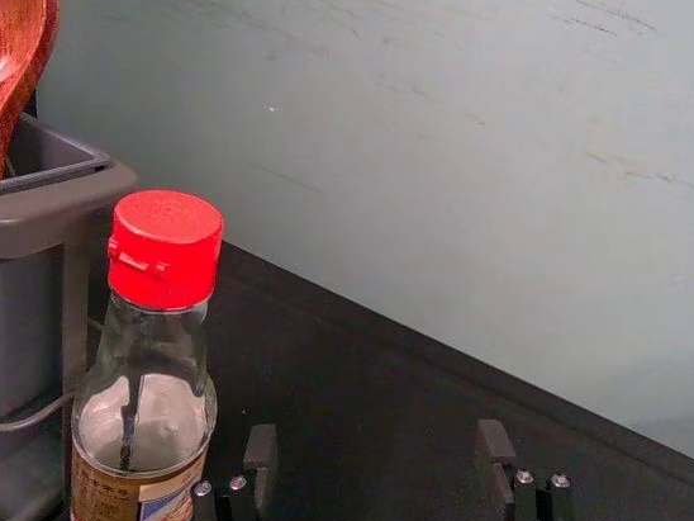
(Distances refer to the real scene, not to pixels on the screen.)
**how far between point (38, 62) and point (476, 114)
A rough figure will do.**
53cm

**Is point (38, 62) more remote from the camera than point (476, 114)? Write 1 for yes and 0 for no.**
0

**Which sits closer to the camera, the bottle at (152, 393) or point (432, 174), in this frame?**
the bottle at (152, 393)

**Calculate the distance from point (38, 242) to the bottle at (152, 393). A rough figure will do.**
6cm

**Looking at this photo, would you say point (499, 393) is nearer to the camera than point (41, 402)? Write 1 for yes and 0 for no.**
0

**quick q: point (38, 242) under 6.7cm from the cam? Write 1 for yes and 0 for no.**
0

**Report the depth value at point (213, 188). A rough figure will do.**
79cm

